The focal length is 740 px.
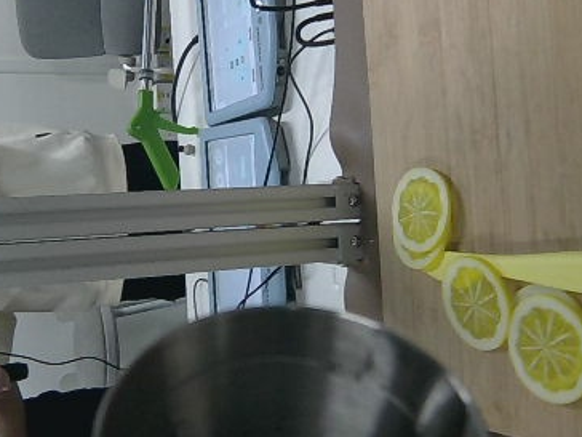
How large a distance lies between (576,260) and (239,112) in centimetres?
64.7

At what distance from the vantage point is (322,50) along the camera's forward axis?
84.9cm

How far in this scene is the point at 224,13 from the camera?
1.025 m

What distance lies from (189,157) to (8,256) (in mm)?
772

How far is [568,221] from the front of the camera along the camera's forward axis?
41.9 cm

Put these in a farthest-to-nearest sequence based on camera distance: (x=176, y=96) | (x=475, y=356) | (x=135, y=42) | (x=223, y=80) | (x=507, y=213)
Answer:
(x=135, y=42), (x=176, y=96), (x=223, y=80), (x=475, y=356), (x=507, y=213)

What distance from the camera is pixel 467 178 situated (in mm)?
484

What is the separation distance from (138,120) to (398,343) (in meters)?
0.979

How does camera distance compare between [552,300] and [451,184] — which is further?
[451,184]

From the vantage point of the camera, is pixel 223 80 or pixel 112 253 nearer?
pixel 112 253

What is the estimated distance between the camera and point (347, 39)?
620mm

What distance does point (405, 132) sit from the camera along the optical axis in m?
0.537

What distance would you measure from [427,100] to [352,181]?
11.9 centimetres

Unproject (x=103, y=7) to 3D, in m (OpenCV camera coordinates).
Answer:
(-0.549, -0.620, 2.118)

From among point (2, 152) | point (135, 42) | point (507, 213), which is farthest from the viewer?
point (135, 42)

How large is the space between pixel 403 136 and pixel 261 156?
0.423 m

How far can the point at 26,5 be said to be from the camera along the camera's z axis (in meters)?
2.059

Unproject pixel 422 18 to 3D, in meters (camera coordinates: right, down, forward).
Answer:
(0.089, -0.136, 0.513)

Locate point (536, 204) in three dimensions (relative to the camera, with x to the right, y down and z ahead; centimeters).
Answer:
(13.7, -0.9, 43.8)

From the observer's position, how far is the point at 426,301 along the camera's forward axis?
529mm

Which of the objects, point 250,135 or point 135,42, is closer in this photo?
point 250,135

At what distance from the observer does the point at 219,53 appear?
1046mm

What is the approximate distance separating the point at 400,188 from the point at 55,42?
1.824 m
